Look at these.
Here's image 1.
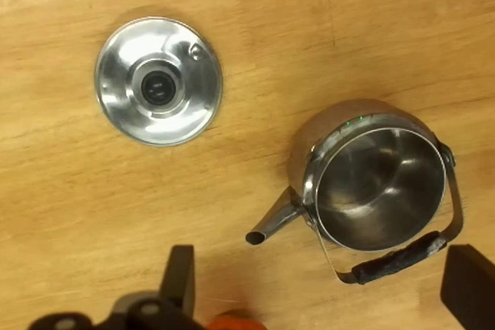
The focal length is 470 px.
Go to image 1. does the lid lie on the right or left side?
left

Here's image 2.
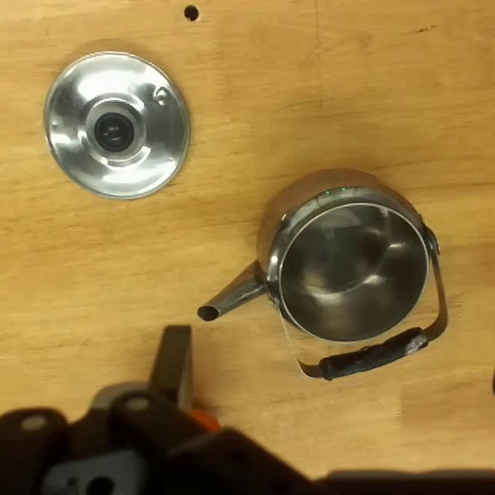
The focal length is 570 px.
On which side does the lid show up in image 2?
left

